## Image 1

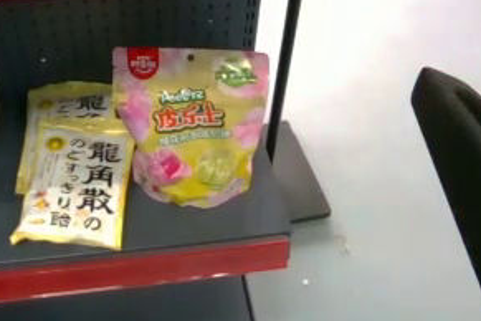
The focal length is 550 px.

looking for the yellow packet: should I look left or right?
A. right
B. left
B. left
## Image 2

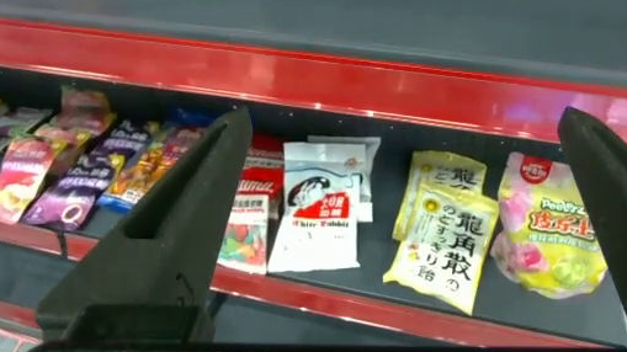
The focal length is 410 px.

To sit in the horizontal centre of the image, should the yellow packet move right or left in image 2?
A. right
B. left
B. left
